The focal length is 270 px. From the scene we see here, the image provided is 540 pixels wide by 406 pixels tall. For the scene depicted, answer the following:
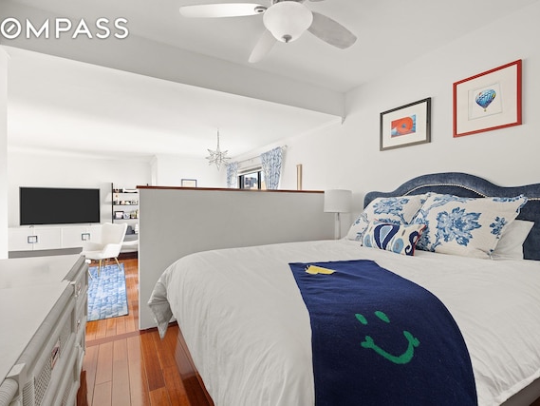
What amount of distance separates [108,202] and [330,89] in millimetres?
5575

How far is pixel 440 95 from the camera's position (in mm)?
2531

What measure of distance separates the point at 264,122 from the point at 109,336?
3191 millimetres

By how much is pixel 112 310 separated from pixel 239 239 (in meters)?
1.56

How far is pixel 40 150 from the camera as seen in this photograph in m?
5.47

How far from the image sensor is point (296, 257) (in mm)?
1789

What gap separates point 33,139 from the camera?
468cm

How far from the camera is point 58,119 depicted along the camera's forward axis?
3.74 metres

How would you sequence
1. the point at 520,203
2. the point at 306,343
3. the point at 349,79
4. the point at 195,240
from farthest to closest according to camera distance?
the point at 349,79, the point at 195,240, the point at 520,203, the point at 306,343

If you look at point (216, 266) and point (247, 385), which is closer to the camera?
point (247, 385)

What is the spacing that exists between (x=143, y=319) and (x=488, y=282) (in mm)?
2524

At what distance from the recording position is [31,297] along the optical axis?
899 mm

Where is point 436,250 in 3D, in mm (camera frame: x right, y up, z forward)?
(1155, -331, 1898)

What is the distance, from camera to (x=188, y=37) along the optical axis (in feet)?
7.50

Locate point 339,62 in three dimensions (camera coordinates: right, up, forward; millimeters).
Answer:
(709, 1443, 2771)

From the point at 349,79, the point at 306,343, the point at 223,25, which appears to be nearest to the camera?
the point at 306,343

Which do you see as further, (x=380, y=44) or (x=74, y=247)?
(x=74, y=247)

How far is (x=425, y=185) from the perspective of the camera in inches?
101

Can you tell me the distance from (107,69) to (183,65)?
0.64 m

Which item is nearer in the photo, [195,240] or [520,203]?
[520,203]

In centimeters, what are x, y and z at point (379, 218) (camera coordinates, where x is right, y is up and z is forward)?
(95, -13, 237)

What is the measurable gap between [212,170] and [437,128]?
559 cm

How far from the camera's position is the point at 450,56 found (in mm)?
2452
